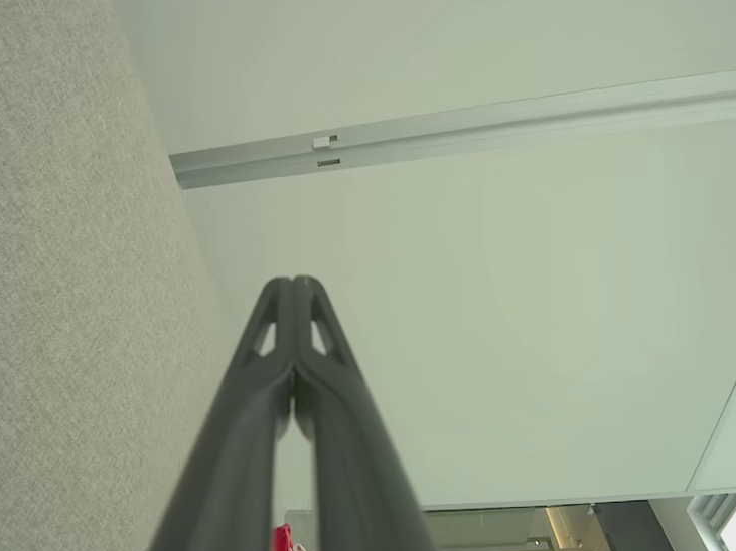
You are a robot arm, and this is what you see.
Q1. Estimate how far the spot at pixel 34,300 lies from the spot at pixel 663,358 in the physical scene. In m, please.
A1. ~1.158 meters

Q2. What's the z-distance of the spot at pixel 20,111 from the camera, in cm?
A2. 20.2 centimeters from the camera.

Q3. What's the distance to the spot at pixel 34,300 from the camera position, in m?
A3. It's about 0.201 meters away.

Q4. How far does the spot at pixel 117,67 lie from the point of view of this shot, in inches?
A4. 12.4 inches or so.

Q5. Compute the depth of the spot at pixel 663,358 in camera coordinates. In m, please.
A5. 1.083 meters or so.

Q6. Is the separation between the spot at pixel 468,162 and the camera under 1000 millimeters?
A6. yep

